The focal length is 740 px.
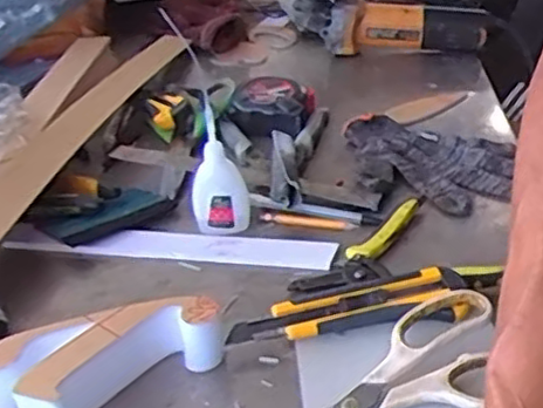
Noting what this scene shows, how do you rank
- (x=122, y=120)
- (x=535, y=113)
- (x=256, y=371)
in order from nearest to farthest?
(x=535, y=113) < (x=256, y=371) < (x=122, y=120)

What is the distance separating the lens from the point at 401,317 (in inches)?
19.65

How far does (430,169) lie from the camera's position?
2.281 feet

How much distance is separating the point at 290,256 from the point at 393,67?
0.439 metres

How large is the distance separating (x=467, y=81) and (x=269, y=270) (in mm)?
440

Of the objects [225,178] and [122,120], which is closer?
[225,178]

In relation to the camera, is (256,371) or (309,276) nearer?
(256,371)

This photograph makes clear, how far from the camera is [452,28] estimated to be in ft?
3.145

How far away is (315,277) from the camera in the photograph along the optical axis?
57.5 centimetres

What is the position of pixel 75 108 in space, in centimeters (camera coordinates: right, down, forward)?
(-18.5, -9.4, 76.4)

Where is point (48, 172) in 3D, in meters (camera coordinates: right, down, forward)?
(-0.183, -0.027, 0.669)

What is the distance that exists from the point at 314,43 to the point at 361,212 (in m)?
0.465

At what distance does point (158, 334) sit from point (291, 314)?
86 millimetres

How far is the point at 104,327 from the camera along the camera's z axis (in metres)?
0.491

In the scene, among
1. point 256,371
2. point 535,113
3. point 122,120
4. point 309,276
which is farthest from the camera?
point 122,120

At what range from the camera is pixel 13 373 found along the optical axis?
0.475 m

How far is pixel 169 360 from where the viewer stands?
0.520 meters

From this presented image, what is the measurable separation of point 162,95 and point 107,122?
7.2 centimetres

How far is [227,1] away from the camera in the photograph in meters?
1.139

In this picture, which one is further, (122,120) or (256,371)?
(122,120)

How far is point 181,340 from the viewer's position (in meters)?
0.519

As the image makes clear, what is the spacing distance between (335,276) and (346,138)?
0.253m

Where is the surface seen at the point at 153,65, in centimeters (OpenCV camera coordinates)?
(-13.5, -16.6, 91.8)
